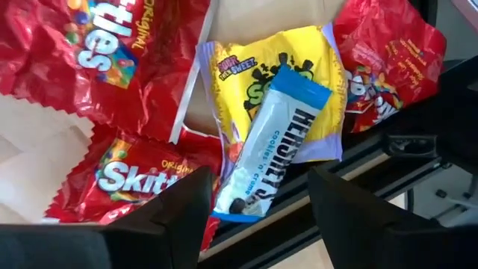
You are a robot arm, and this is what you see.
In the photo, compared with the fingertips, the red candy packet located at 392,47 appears higher.
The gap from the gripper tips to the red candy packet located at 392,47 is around 10 cm.
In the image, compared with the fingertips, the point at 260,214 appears lower.
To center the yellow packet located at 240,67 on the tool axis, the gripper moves 1 cm left and 5 cm up.
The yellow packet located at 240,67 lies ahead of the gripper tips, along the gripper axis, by 3 cm.
